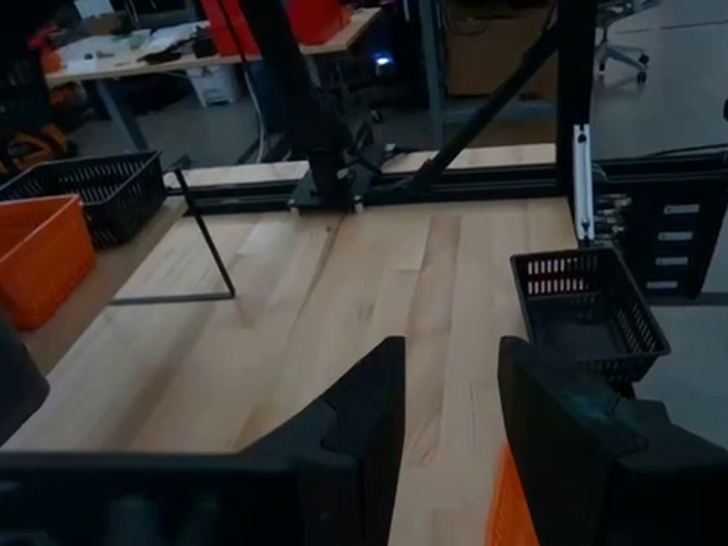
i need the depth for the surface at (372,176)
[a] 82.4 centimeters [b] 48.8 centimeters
[a] 82.4 centimeters
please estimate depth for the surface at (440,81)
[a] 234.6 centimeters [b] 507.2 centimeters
[a] 234.6 centimeters
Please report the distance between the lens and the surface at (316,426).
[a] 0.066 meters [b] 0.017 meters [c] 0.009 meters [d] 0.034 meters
[a] 0.066 meters
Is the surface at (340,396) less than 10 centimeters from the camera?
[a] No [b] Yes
[b] Yes
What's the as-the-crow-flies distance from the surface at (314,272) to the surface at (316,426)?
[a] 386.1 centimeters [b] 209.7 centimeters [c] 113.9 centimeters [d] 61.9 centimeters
[d] 61.9 centimeters
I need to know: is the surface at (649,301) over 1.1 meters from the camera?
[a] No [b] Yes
[a] No
